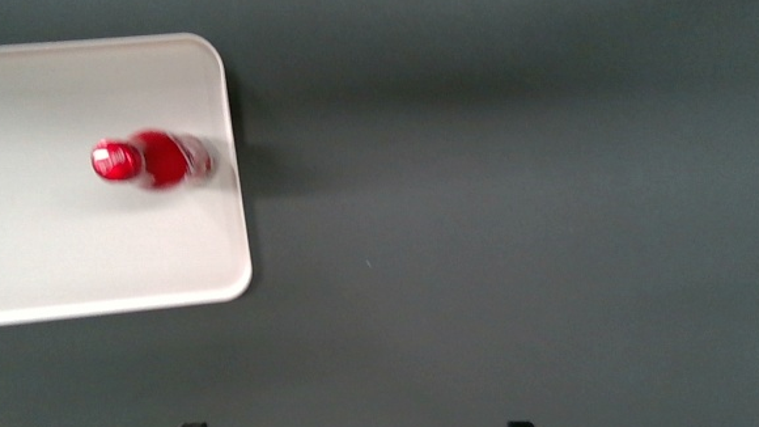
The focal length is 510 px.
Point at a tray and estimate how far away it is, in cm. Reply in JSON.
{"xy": [38, 244], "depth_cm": 48.9}
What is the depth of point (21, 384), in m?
0.509
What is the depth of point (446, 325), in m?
0.555
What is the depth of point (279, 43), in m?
0.489
